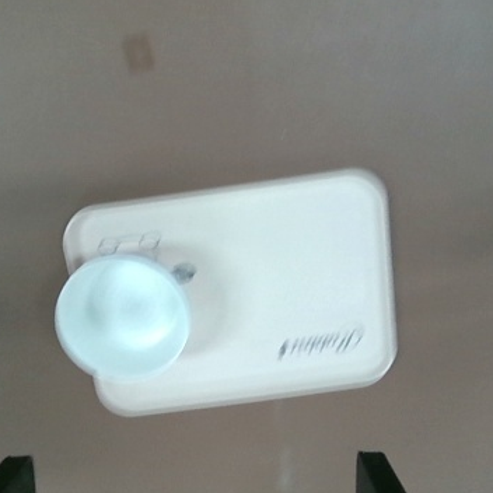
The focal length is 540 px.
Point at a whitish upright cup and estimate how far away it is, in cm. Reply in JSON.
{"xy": [123, 318], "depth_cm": 53.1}
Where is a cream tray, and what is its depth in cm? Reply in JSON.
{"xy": [313, 266], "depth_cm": 53.4}
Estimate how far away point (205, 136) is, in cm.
50.0
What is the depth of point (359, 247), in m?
0.528
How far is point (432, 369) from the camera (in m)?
0.568
